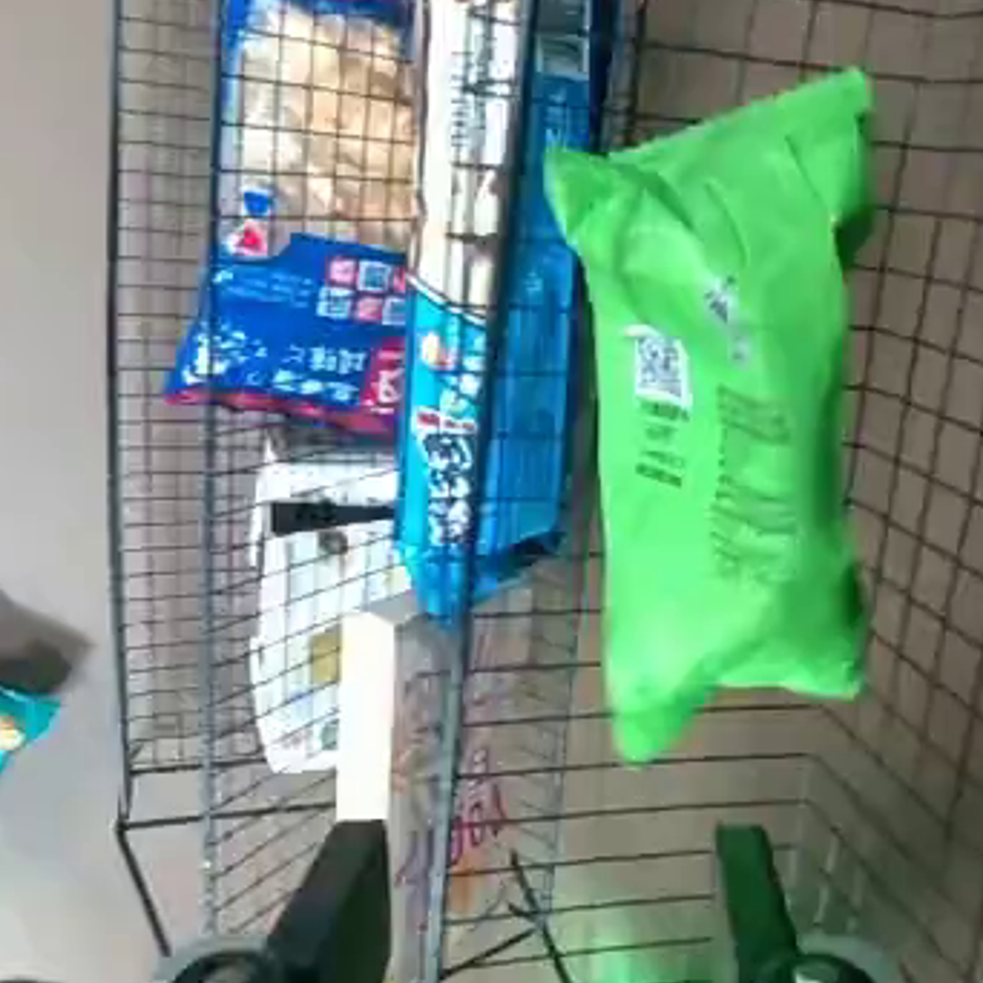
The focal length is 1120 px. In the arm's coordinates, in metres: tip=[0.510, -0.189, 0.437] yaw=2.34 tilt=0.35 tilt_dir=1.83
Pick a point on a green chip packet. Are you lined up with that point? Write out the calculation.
Green chip packet: at (717, 231)
Spot straight below the gripper: (340, 373)
Gap right in the image ~ 0.040 m
Gap up in the image ~ 0.084 m
Image right, in the arm's axes = (cos(yaw), sin(yaw)) = (cos(2.34), sin(2.34)) = (-0.696, 0.718)
Image up, in the arm's axes = (-sin(yaw), cos(yaw)) = (-0.718, -0.696)
Move = gap right * image right + gap up * image up = 0.040 * (-0.696, 0.718) + 0.084 * (-0.718, -0.696) = (-0.088, -0.030) m
New position = tip + move = (0.510, -0.189) + (-0.088, -0.030) = (0.422, -0.219) m
Distance to move = sqrt((-0.088)**2 + (-0.030)**2) = 0.093 m
Lined up (within 0.02 m)? 0.093 >= 0.02, so no
